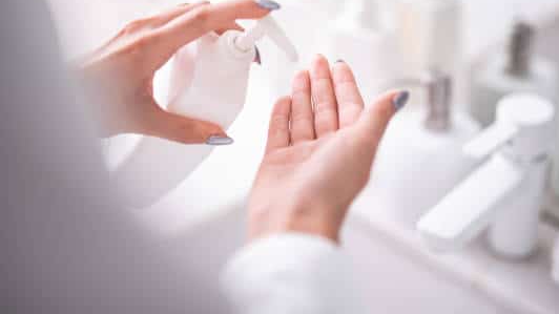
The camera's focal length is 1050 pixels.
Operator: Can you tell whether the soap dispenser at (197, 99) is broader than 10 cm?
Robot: no
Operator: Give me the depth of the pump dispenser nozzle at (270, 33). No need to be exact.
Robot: 89 cm
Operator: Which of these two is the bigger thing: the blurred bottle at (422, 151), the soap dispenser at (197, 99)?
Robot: the soap dispenser
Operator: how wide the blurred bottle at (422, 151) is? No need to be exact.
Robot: 9 cm
